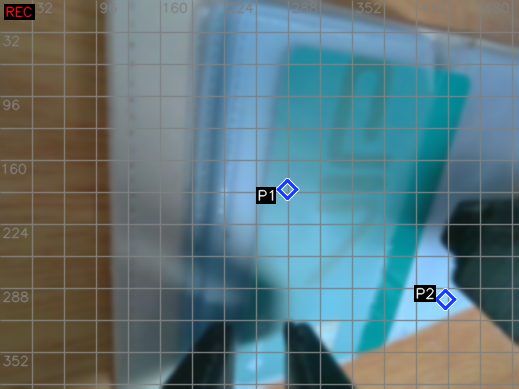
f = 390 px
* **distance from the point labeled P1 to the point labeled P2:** 4.0 inches
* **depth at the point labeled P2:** 5.9 inches
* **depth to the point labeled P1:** 3.4 inches
